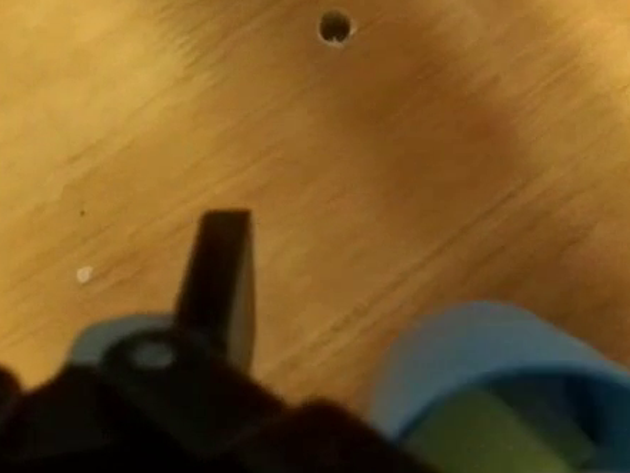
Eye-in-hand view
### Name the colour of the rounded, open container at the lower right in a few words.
Light blue

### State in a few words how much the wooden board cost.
Can't tell from the photo

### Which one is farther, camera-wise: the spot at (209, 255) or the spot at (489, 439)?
the spot at (489, 439)

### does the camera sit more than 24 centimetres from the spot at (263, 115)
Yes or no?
yes

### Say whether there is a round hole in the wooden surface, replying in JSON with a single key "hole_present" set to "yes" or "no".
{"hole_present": "yes"}

